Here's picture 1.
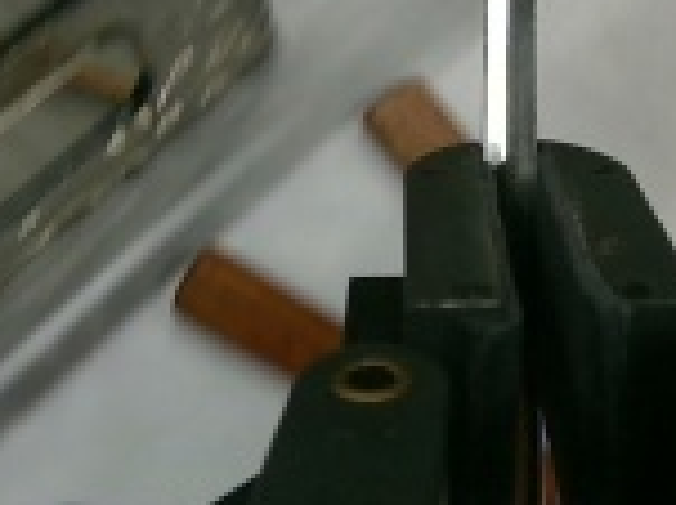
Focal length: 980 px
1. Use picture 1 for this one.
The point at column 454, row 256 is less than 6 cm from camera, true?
No.
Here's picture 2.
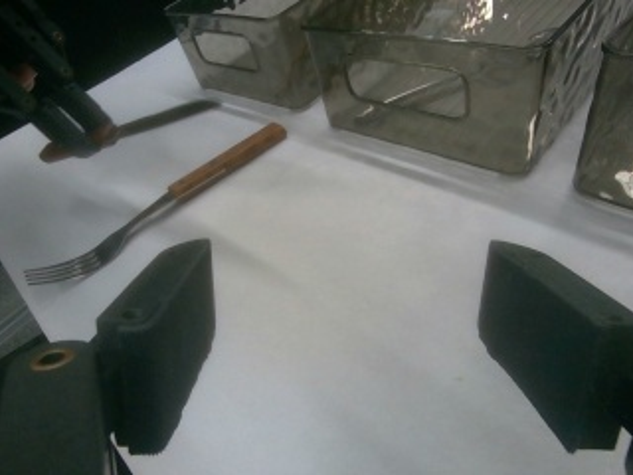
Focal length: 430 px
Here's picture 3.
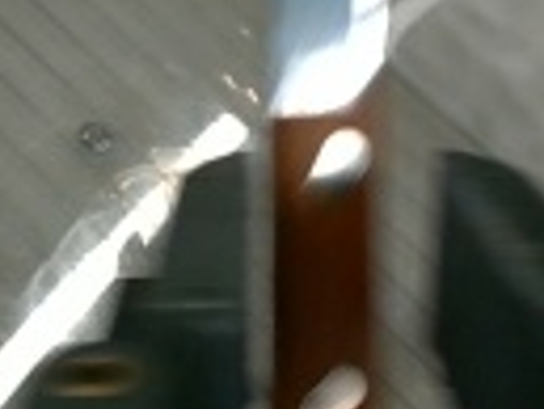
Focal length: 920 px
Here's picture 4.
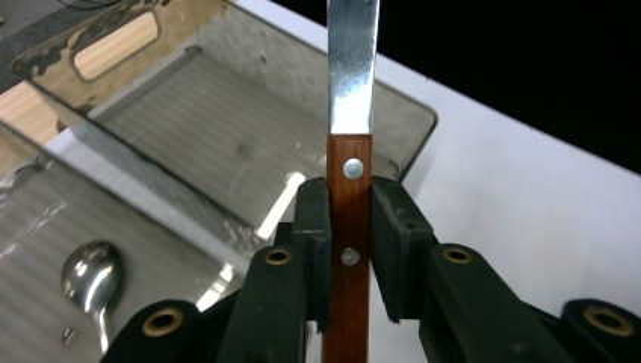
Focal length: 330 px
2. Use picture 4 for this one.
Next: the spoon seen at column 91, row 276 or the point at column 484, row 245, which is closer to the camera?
The spoon seen at column 91, row 276 is the nearer one.
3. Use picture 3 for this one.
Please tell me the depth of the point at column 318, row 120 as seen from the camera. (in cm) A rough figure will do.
Its depth is about 9 cm.
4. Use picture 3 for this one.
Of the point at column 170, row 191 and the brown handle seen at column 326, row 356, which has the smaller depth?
The brown handle seen at column 326, row 356 is in front.
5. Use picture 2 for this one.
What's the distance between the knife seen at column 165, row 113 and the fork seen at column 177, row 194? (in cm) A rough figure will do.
I'd say 15 cm.
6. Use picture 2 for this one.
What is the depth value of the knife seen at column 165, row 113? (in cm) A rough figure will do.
The depth is 41 cm.
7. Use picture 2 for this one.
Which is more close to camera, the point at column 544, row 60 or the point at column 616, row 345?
The point at column 616, row 345 is closer.
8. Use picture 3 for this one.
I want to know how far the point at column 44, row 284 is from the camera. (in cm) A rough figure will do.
The point at column 44, row 284 sits about 20 cm away.
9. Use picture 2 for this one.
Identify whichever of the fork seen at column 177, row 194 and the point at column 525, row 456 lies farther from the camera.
I think the fork seen at column 177, row 194.
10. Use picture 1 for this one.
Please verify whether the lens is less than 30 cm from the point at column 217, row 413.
Yes.
